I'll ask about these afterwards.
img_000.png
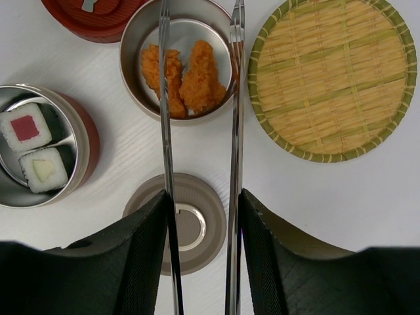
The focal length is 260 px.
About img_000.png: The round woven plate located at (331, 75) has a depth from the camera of 28 cm.
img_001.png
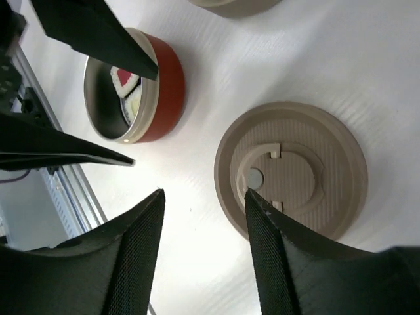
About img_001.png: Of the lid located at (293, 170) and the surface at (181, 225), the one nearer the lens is the lid located at (293, 170).
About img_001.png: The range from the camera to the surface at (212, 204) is 25 cm.
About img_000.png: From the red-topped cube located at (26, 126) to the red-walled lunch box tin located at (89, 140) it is 6 cm.
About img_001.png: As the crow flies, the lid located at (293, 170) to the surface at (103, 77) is 24 cm.
